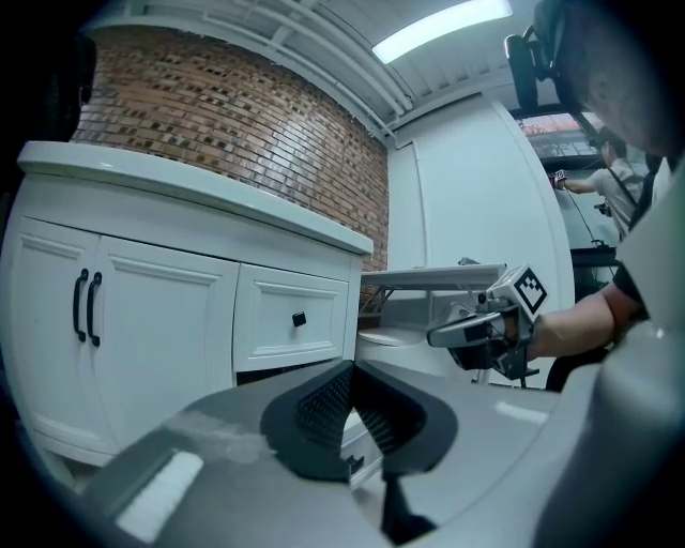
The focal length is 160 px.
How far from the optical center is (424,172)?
1.261 m

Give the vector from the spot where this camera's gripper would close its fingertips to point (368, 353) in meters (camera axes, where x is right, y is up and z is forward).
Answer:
(0.115, -0.339, 0.655)

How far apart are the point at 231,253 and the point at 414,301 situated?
1.158 meters

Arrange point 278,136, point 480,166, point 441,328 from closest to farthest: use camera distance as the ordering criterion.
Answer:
point 441,328, point 278,136, point 480,166

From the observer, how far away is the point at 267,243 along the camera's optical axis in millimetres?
324

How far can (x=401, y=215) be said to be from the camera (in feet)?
4.516

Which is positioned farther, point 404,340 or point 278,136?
point 278,136

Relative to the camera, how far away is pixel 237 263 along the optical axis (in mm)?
282

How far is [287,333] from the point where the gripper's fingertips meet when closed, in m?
0.285

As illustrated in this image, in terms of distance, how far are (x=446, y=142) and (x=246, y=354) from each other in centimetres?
203.5

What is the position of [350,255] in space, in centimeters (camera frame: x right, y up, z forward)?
(1.9, 6.3, 48.5)

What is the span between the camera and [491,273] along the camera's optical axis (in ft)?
1.514

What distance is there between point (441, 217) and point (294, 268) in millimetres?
1240

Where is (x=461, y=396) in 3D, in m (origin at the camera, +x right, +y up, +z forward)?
(0.047, -0.049, 0.047)

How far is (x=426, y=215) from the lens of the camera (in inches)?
47.32

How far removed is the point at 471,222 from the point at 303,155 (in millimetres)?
1250

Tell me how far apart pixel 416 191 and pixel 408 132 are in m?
0.899

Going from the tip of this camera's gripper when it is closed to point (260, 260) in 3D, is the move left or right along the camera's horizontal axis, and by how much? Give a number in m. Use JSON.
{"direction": "left", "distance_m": 0.183}

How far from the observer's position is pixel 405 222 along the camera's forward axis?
134.4 centimetres

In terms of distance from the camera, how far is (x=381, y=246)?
53.91 inches

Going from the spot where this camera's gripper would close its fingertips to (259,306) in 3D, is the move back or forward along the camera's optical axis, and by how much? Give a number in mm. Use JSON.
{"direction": "forward", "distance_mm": 200}

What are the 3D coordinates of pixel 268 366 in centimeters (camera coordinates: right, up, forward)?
(-16.8, -20.0, 31.1)

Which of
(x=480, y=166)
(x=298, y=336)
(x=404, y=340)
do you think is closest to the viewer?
(x=298, y=336)

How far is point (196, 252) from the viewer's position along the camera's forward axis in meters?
0.233

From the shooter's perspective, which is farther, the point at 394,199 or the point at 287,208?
the point at 394,199

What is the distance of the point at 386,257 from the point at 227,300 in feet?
4.341

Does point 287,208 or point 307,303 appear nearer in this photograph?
point 287,208
